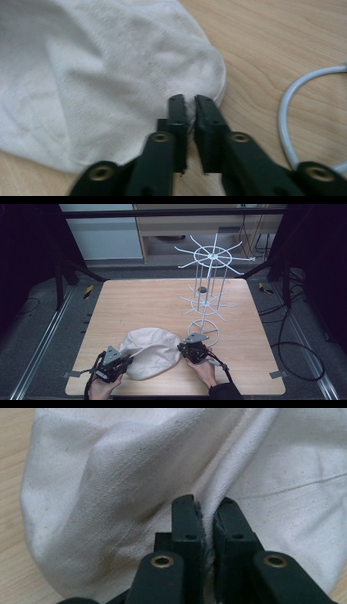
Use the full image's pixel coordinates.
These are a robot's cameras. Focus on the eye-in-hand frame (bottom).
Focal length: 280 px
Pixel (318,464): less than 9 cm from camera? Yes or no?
No
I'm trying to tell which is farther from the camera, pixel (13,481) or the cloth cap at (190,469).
Pixel (13,481)
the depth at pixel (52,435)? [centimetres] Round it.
~13 cm
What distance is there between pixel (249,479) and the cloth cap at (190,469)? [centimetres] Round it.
~6 cm
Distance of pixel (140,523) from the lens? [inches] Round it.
~5 in
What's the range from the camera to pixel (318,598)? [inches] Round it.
~2 in
